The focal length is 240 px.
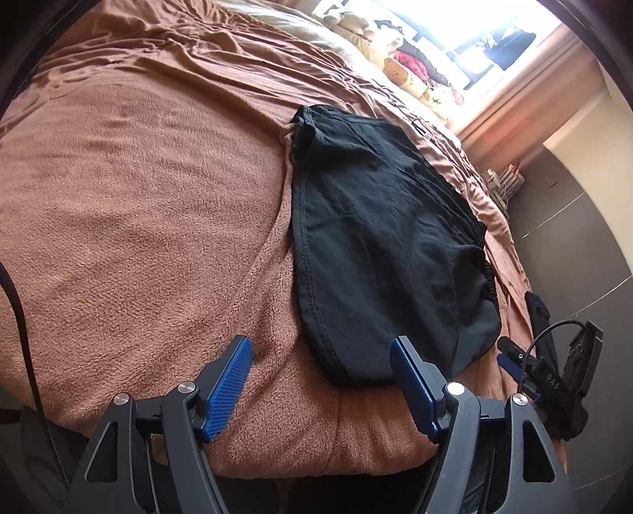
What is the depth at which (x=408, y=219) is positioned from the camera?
237 millimetres

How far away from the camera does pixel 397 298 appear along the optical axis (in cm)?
17.4

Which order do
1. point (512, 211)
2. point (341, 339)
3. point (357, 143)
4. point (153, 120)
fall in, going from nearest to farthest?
1. point (341, 339)
2. point (153, 120)
3. point (357, 143)
4. point (512, 211)

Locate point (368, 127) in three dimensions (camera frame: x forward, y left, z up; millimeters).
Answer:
(352, -84, 247)

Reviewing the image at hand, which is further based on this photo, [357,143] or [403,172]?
[403,172]

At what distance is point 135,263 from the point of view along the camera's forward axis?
0.10 meters

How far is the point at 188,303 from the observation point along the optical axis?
0.11 m

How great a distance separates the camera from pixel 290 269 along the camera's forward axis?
0.15m

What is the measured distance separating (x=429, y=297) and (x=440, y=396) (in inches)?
5.31

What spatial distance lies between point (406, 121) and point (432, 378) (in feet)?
2.11

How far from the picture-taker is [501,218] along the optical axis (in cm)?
64.5

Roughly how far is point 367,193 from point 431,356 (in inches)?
6.27

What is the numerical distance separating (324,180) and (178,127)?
0.15 m

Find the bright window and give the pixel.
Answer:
(467,23)

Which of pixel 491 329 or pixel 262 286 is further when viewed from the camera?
pixel 491 329

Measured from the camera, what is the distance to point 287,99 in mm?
298

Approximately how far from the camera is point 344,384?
4.91 inches

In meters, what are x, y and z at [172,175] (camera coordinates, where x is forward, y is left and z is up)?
(0.142, 0.105, 0.070)
